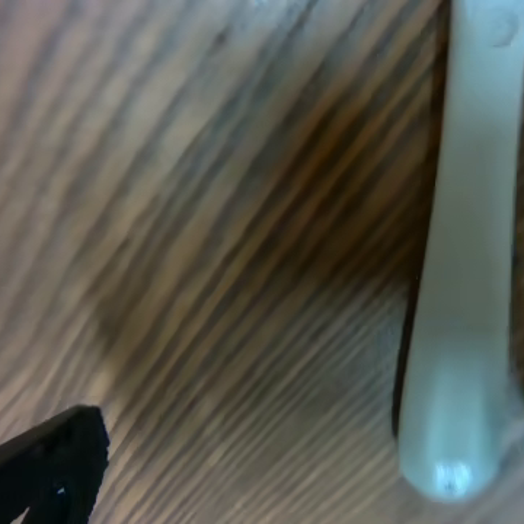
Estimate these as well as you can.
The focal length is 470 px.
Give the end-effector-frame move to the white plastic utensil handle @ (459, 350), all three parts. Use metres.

right 0.029 metres, then up 0.013 metres, then forward 0.010 metres

